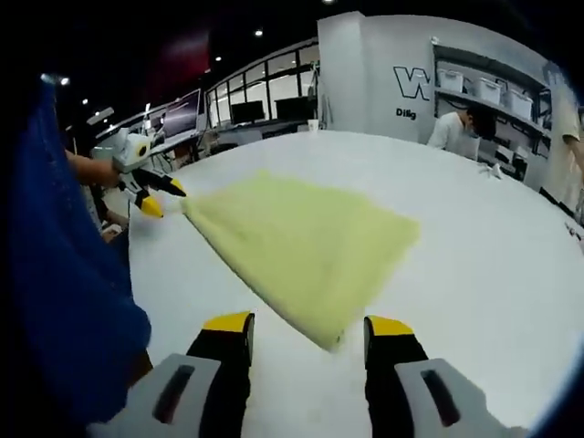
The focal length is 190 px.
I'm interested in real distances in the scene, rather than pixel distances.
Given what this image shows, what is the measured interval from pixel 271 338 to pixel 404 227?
0.627 ft

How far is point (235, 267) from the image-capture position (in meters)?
0.174

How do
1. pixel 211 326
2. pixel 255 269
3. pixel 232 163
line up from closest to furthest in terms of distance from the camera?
pixel 211 326 < pixel 255 269 < pixel 232 163

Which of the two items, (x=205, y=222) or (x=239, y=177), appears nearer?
(x=205, y=222)

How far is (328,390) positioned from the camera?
8.8 cm

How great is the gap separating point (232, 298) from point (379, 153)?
0.499 m

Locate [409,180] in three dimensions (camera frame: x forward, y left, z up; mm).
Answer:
(328, -208, 93)

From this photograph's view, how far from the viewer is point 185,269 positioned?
17.1 centimetres

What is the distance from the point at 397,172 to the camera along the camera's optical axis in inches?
14.06

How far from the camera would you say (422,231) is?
20.4cm

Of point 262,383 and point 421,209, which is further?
point 421,209

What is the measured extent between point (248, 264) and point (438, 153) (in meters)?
0.735

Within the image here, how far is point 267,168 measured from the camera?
0.387 metres

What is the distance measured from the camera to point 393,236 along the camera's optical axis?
200 millimetres

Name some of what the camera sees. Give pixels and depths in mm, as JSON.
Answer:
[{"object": "garment", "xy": [301, 239], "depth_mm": 202}]

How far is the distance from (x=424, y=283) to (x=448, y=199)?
0.219 meters

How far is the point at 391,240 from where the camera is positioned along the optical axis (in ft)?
0.641

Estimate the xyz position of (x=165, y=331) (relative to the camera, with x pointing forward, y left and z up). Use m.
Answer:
(0.114, 0.115, -0.088)
